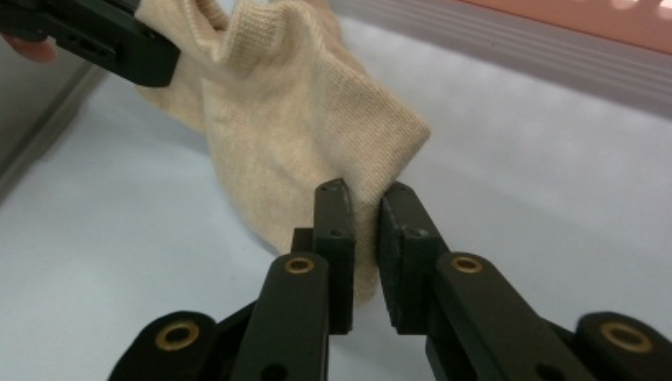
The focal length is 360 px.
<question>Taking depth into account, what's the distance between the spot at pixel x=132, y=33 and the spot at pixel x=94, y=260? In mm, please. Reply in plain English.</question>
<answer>They're about 113 millimeters apart.</answer>
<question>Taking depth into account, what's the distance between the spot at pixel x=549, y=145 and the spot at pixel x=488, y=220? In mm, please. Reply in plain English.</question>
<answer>They're about 40 millimeters apart.</answer>
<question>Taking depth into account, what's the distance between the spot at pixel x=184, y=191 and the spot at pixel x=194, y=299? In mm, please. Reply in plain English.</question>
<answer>They're about 53 millimeters apart.</answer>
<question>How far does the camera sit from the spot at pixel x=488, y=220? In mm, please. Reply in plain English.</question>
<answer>The spot at pixel x=488, y=220 sits about 138 millimeters away.</answer>
